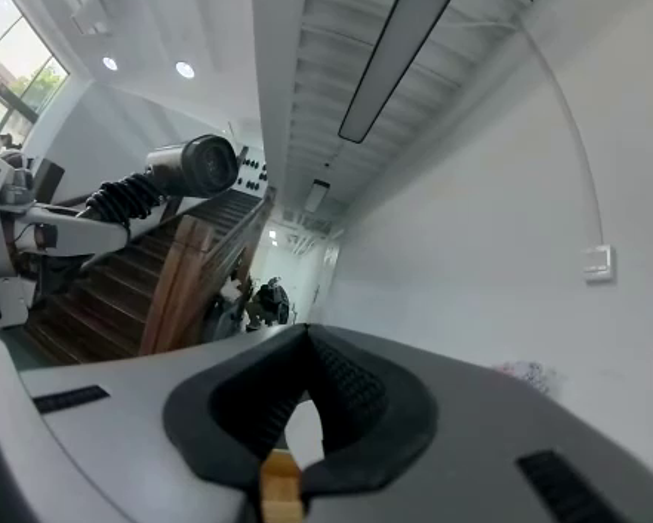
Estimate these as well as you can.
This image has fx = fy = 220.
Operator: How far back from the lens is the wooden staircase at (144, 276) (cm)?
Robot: Its depth is about 191.7 cm.
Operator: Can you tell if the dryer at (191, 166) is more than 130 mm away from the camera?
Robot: yes
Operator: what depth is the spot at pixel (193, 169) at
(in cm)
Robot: Somewhere near 18.2 cm.
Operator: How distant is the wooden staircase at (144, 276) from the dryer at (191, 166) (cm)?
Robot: approx 246.0 cm
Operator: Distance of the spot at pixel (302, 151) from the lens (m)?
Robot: Approximately 2.479 m.
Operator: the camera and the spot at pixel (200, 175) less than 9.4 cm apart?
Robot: no
